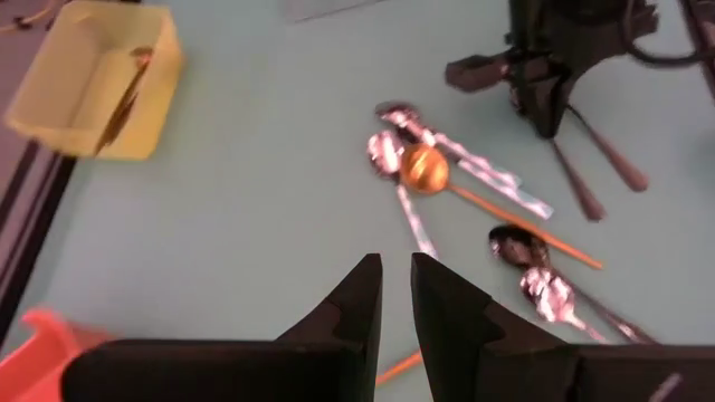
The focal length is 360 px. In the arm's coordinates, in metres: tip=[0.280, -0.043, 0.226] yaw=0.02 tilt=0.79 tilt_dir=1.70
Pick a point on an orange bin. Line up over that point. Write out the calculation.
Orange bin: pixel (34, 367)
Where the gripper would land: (402, 335)
Gap right in the image ≈ -0.331 m
Gap up in the image ≈ -0.026 m
Image right, in the arm's axes = (cos(yaw), sin(yaw)) = (cos(0.02), sin(0.02)) = (1.000, 0.020)
Image up, in the arm's axes = (-sin(yaw), cos(yaw)) = (-0.020, 1.000)
Move = gap right * image right + gap up * image up = -0.331 * (1.000, 0.020) + (-0.026) * (-0.020, 1.000) = (-0.330, -0.033) m
Goal = tip + move = (0.280, -0.043) + (-0.330, -0.033) = (-0.050, -0.076) m
Length of the move = sqrt((-0.330)^2 + (-0.033)^2) = 0.332 m
Already lined up (within 0.02 m)? 0.332 >= 0.02, so no
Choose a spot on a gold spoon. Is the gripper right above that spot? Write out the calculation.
Gold spoon: pixel (426, 165)
Where the gripper would land: (402, 335)
Gap right in the image ≈ 0.031 m
Gap up in the image ≈ 0.152 m
Image right, in the arm's axes = (cos(yaw), sin(yaw)) = (cos(0.02), sin(0.02)) = (1.000, 0.020)
Image up, in the arm's axes = (-sin(yaw), cos(yaw)) = (-0.020, 1.000)
Move = gap right * image right + gap up * image up = 0.031 * (1.000, 0.020) + 0.152 * (-0.020, 1.000) = (0.028, 0.153) m
Goal = tip + move = (0.280, -0.043) + (0.028, 0.153) = (0.308, 0.110) m
Length of the move = sqrt(0.028^2 + 0.153^2) = 0.156 m
Lined up (within 0.02 m)? 0.156 >= 0.02, so no
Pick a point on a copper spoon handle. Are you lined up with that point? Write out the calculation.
Copper spoon handle: pixel (594, 211)
Where the gripper would land: (402, 335)
Gap right in the image ≈ 0.185 m
Gap up in the image ≈ 0.106 m
Image right, in the arm's axes = (cos(yaw), sin(yaw)) = (cos(0.02), sin(0.02)) = (1.000, 0.020)
Image up, in the arm's axes = (-sin(yaw), cos(yaw)) = (-0.020, 1.000)
Move = gap right * image right + gap up * image up = 0.185 * (1.000, 0.020) + 0.106 * (-0.020, 1.000) = (0.183, 0.110) m
Goal = tip + move = (0.280, -0.043) + (0.183, 0.110) = (0.463, 0.067) m
Length of the move = sqrt(0.183^2 + 0.110^2) = 0.214 m
Lined up (within 0.02 m)? 0.214 >= 0.02, so no
